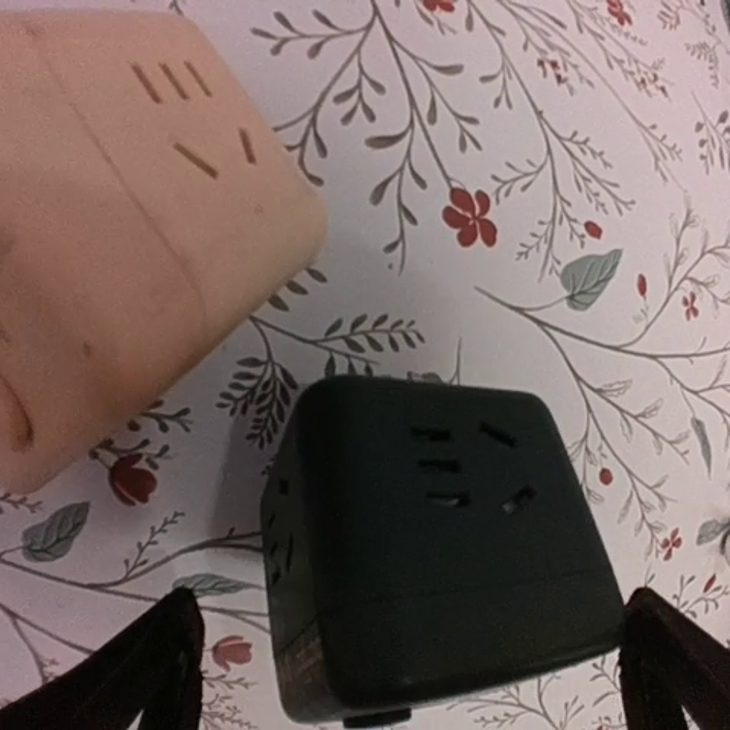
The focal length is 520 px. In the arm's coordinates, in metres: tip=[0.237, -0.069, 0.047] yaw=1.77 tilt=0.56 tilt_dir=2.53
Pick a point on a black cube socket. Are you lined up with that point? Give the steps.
Black cube socket: pixel (437, 563)
Going straight down, the gripper lands at: (412, 626)
Gap right in the picture ≈ -0.003 m
Gap up in the picture ≈ 0.023 m
Picture right, in the arm's axes = (cos(yaw), sin(yaw)) = (cos(1.77), sin(1.77)) = (-0.198, 0.980)
Picture up, in the arm's axes = (-sin(yaw), cos(yaw)) = (-0.980, -0.198)
Move = gap right · picture right + gap up · picture up = -0.003 · (-0.198, 0.980) + 0.023 · (-0.980, -0.198) = (-0.022, -0.007) m
Target = tip + move = (0.237, -0.069) + (-0.022, -0.007) = (0.215, -0.076) m
Distance to move = √((-0.022)² + (-0.007)²) = 0.023 m
Lined up (within 0.02 m)? 0.023 ≥ 0.02, so no
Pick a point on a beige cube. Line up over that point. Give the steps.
Beige cube: pixel (119, 209)
Going straight down, the gripper lands at: (412, 626)
Gap right in the picture ≈ -0.046 m
Gap up in the picture ≈ 0.071 m
Picture right, in the arm's axes = (cos(yaw), sin(yaw)) = (cos(1.77), sin(1.77)) = (-0.198, 0.980)
Picture up, in the arm's axes = (-sin(yaw), cos(yaw)) = (-0.980, -0.198)
Move = gap right · picture right + gap up · picture up = -0.046 · (-0.198, 0.980) + 0.071 · (-0.980, -0.198) = (-0.060, -0.059) m
Target = tip + move = (0.237, -0.069) + (-0.060, -0.059) = (0.177, -0.128) m
Distance to move = √((-0.060)² + (-0.059)²) = 0.084 m
Lined up before the move (within 0.02 m)? 0.084 ≥ 0.02, so no
